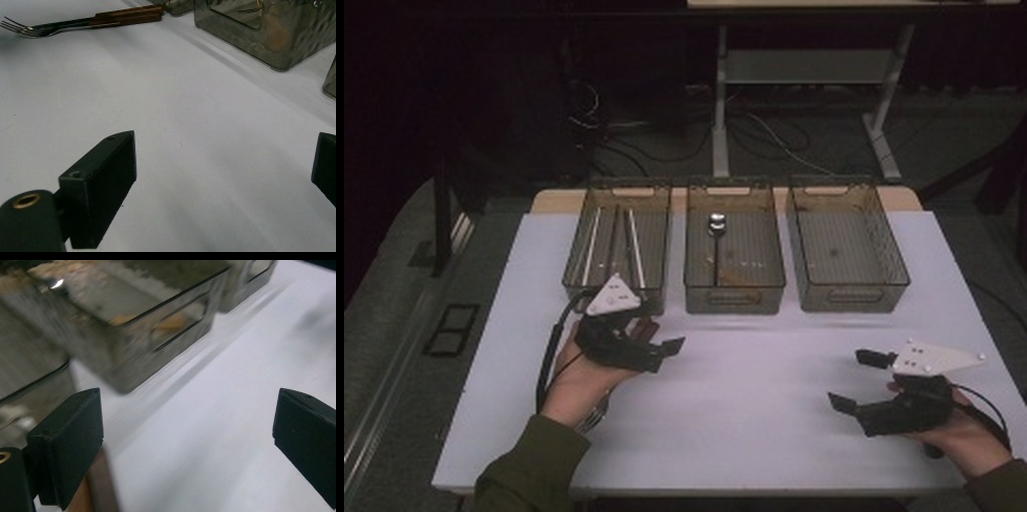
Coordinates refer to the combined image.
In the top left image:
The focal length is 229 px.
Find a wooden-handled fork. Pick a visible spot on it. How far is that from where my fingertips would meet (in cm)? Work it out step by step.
Where the fingertips would meet: at (219, 139), depth ≈ 11.2 cm
Wooden-handled fork: at (78, 21), depth ≈ 31.9 cm
Ahead = object depth - fingertip depth = 31.9 - 11.2 = 20.7 cm
Right of the fingertips ≈ -18.2 cm
Down from the fingertips ≈ -15.4 cm
Distance = sqrt(ahead^2 + right^2 + down^2) = sqrt(20.7^2 + (-18.2)^2 + (-15.4)^2) = 31.6 cm
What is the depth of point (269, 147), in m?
0.169
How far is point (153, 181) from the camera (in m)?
0.154
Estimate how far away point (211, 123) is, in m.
0.188
